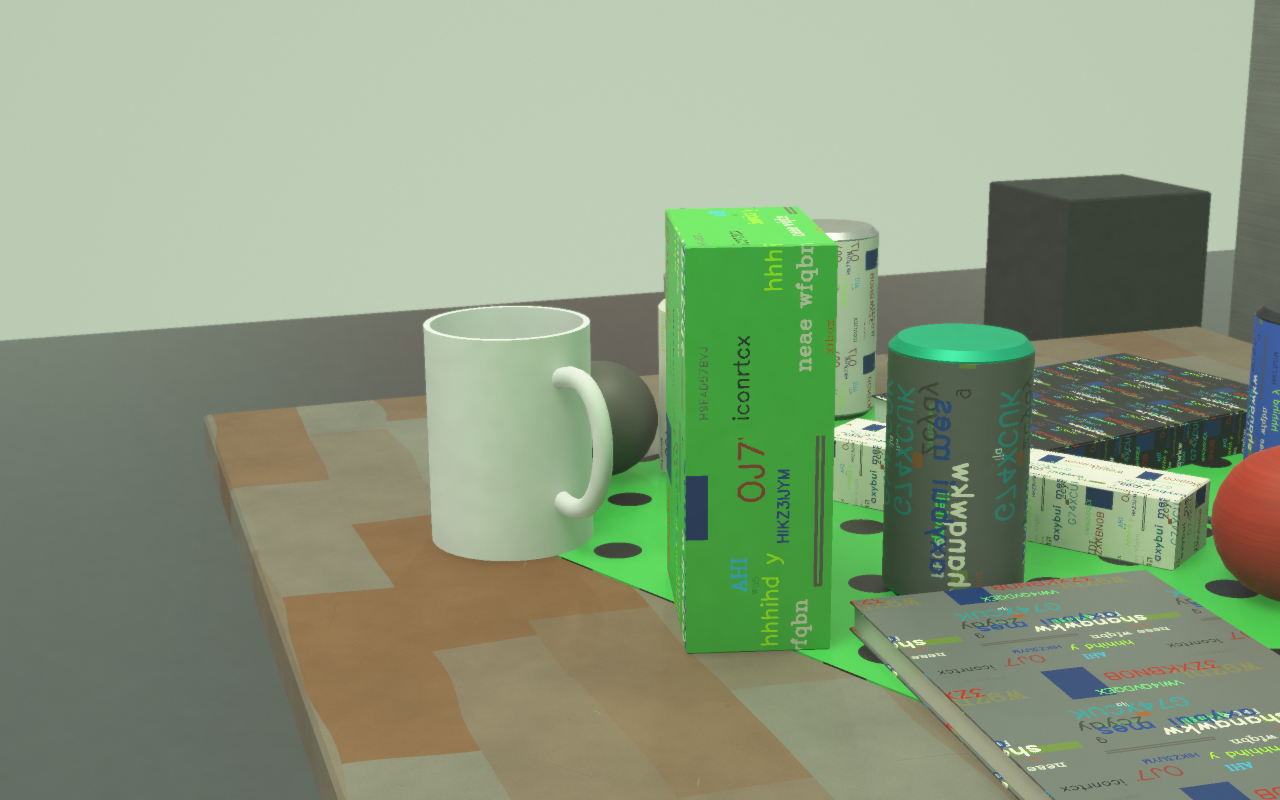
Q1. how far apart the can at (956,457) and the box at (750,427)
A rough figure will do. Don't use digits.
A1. one hundred seven millimetres

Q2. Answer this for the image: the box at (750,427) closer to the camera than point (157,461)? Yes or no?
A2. yes

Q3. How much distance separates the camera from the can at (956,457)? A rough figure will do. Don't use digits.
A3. seven hundred sixty-five millimetres

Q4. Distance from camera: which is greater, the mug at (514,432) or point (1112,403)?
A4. point (1112,403)

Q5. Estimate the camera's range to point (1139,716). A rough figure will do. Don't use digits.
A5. six hundred forty-six millimetres

